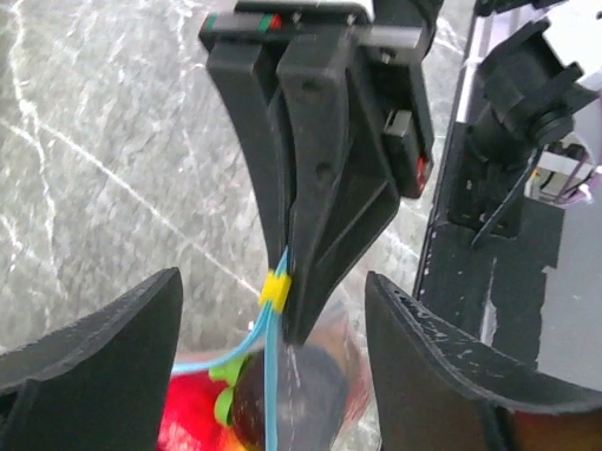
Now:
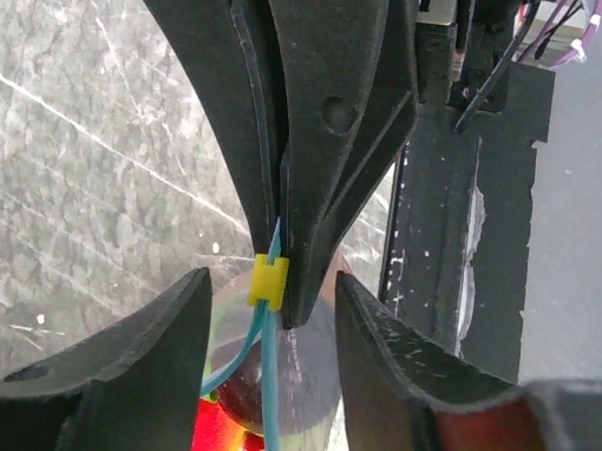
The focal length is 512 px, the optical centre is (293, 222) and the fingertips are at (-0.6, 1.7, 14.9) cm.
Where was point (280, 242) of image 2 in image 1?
[286, 264]
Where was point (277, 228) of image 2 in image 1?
[285, 253]
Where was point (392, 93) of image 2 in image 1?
[375, 181]
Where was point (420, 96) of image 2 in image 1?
[398, 188]
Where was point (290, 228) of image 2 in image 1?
[294, 255]
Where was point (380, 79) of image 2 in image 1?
[365, 169]
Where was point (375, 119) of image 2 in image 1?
[361, 195]
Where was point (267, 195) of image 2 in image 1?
[280, 229]
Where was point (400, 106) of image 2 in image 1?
[380, 189]
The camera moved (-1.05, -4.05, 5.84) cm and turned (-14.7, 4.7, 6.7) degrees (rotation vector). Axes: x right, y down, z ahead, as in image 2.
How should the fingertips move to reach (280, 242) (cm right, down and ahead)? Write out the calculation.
In image 1: (286, 264)
Lens distortion: small
Without the rotation = (286, 264) rotated by (14.7, -4.7, -6.7) degrees = (241, 135)
Parallax in y = 135 - 242 = -107 px
Pixels from centre = 135 - 222 = -87 px
Depth = (focal length × move down - pixels from centre × move ahead) / parallax = (512 × (-4.05) - (-87) × 5.84) / (-107) = (-2073.6 - (-508.08)) / (-107) = -1565.52 / (-107) = 14.6 cm
Right of the camera = (x - centre x) × depth / focal length = (280 - 293) × 14.6 / 512 = -0.4 cm
Down from the camera = (y - centre y) × depth / focal length = (242 - 222) × 14.6 / 512 = 0.6 cm
Offset = (right, down, depth) - fingertips = (-0.4, 0.6, 14.6) - (-0.6, 1.7, 14.9) = (0.2, -1.1, -0.3) cm
Between the fingers? maybe
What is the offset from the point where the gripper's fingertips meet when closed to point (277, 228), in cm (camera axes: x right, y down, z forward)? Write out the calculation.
In image 1: (285, 253)
Lens distortion: small
Without the rotation = (285, 253) rotated by (14.7, -4.7, -6.7) degrees = (238, 124)
Parallax in y = 124 - 228 = -104 px
Pixels from centre = 124 - 222 = -98 px
Depth = (focal length × move down - pixels from centre × move ahead) / parallax = (512 × (-4.05) - (-98) × 5.84) / (-104) = (-2073.6 - (-572.32)) / (-104) = -1501.28 / (-104) = 14.4 cm
Right of the camera = (x - centre x) × depth / focal length = (277 - 293) × 14.4 / 512 = -0.5 cm
Down from the camera = (y - centre y) × depth / focal length = (228 - 222) × 14.4 / 512 = 0.2 cm
Offset = (right, down, depth) - fingertips = (-0.5, 0.2, 14.4) - (-0.6, 1.7, 14.9) = (0.1, -1.5, -0.5) cm
Between the fingers? maybe
